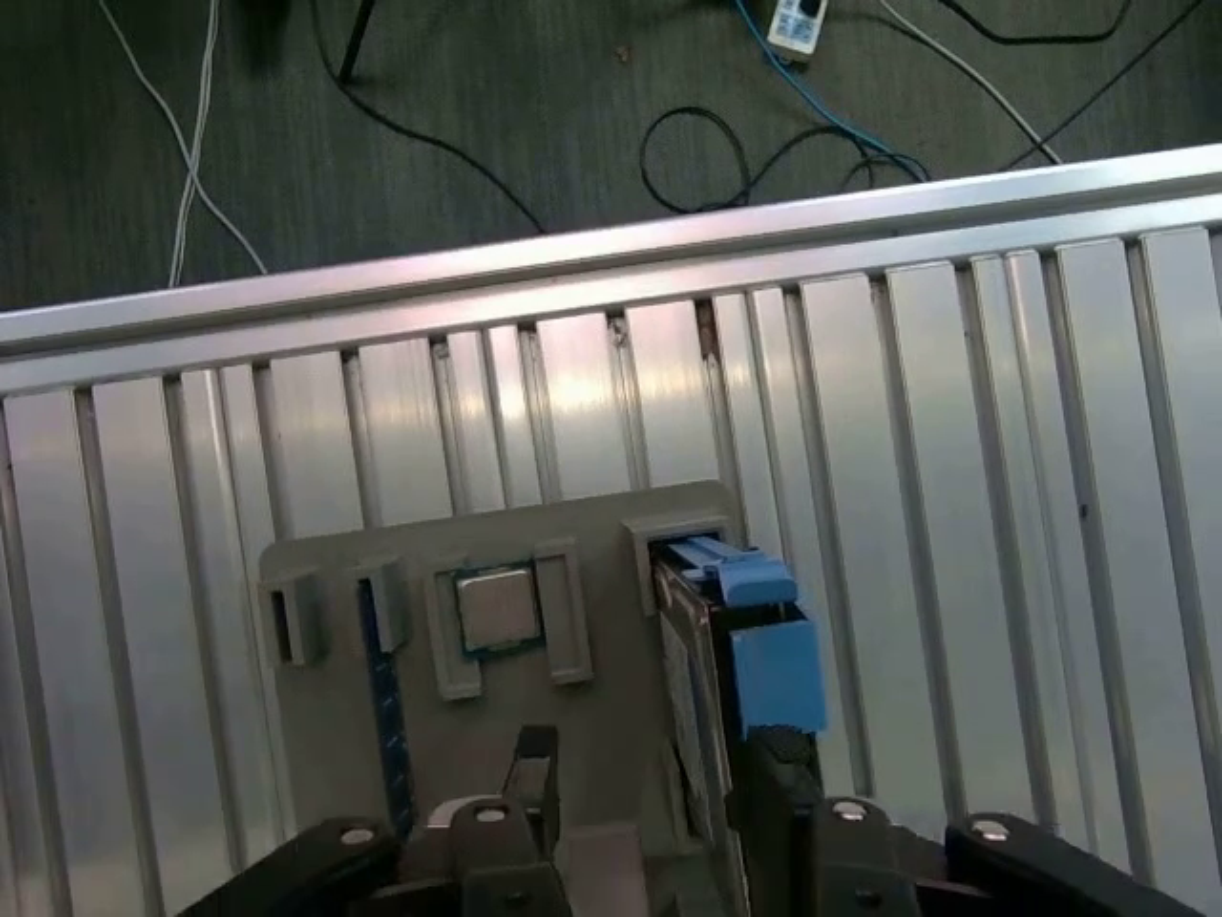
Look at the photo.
Question: Between the chip at pixel (501, 608) and the disk at pixel (764, 667), what's the distance?
Answer: 163 millimetres

Question: How wide is the chip, for grasping purposes?
Answer: 32 millimetres

Question: Let me know the depth of the disk.
Answer: 178 millimetres

